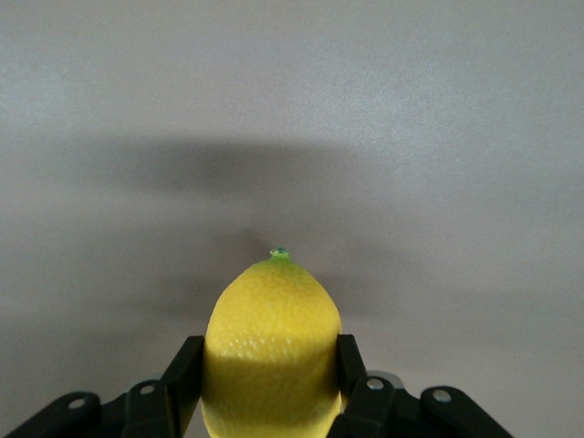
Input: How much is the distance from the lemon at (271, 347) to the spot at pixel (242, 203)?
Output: Just about 10.8cm.
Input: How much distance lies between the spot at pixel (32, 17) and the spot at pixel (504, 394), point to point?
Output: 38.4cm
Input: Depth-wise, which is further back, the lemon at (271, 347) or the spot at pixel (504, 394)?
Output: The spot at pixel (504, 394), it's more distant.
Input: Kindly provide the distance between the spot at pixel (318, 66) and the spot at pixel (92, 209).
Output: roughly 17.0cm
